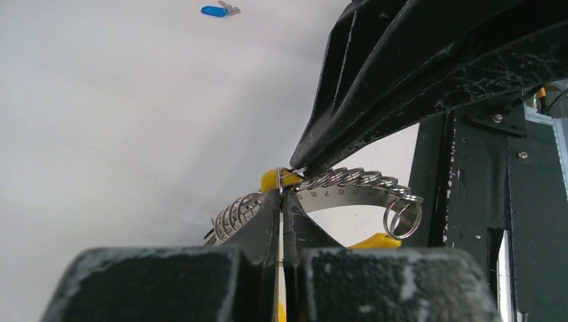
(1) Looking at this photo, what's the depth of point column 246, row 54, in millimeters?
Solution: 429 millimeters
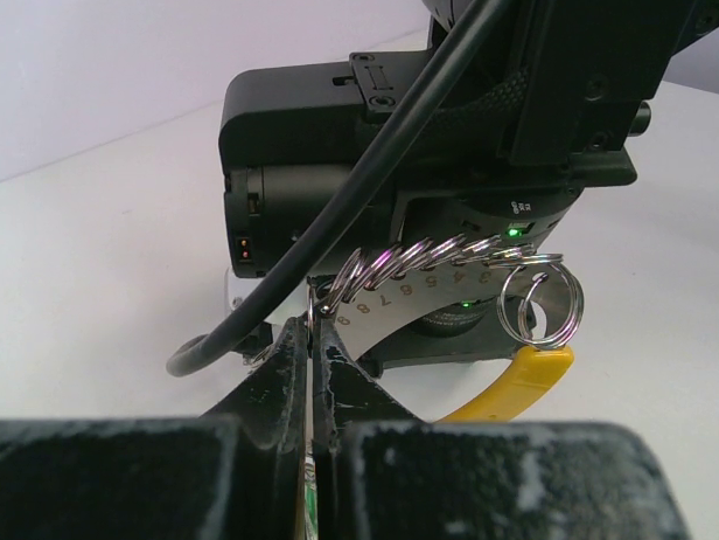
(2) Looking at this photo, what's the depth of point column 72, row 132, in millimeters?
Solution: 590 millimeters
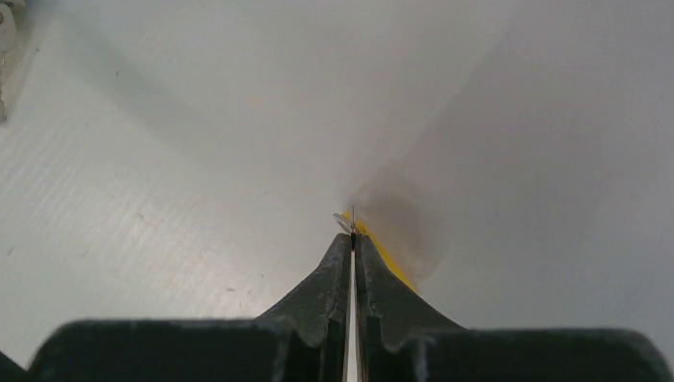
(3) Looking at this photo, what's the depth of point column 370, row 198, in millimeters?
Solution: 181 millimeters
